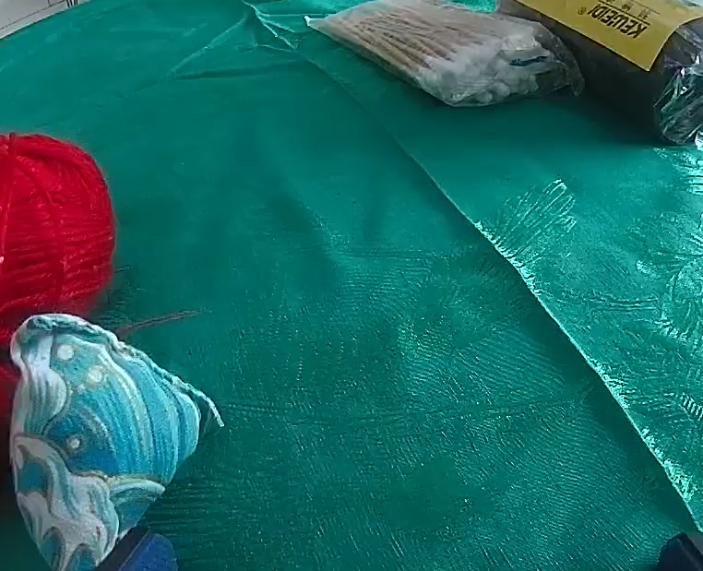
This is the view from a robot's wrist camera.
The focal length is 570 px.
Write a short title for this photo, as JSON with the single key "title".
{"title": "Craft and Household Items on a Green Cloth"}

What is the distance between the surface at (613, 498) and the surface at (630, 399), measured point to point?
0.027 meters.

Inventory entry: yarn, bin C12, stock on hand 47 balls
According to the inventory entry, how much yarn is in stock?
There are 47 balls of yarn in stock.

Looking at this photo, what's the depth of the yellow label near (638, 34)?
0.179 meters.

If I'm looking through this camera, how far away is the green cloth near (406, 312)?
0.150 meters.

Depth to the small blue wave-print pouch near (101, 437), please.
0.089 meters.

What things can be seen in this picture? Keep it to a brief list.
Red yarn, a wave-print pouch, cotton swabs, a dark roll with a yellow label, green cloth

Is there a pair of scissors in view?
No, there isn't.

